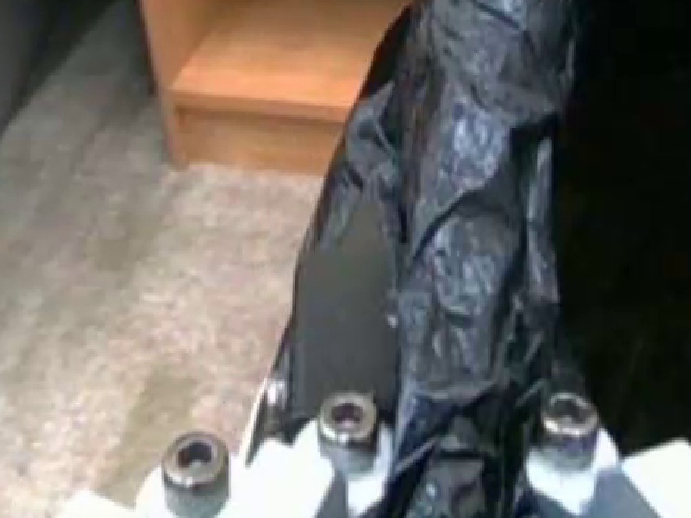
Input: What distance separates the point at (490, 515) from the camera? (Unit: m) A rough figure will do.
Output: Approximately 0.09 m.
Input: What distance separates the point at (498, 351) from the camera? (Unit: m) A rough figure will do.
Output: Approximately 0.09 m.
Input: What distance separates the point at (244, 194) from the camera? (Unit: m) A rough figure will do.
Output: Approximately 0.72 m.
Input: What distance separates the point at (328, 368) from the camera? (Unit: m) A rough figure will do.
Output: Approximately 0.10 m.
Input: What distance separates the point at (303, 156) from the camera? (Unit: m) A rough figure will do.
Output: Approximately 0.72 m.
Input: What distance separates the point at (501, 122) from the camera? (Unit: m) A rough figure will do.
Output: Approximately 0.10 m.
